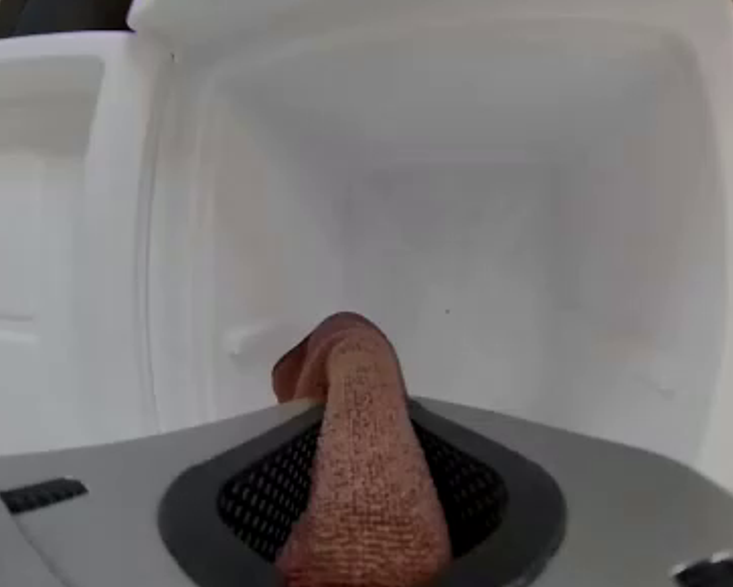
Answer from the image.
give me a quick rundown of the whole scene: The wrist camera faces a white, box-like compartment that looks empty, with what looks like an open white door on the left. A grey and black gripper fills the bottom of the view, with a reddish-brown cloth in it.
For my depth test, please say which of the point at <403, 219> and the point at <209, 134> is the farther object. the point at <403, 219>
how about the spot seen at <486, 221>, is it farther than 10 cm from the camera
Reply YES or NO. YES
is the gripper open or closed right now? It looks closed on the item it's holding.
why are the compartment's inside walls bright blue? They aren't blue, the inside walls are white.
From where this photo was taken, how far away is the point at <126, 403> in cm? 13.6 cm
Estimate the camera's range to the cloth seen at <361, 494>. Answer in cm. 6.3 cm
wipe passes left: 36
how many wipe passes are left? 36 passes
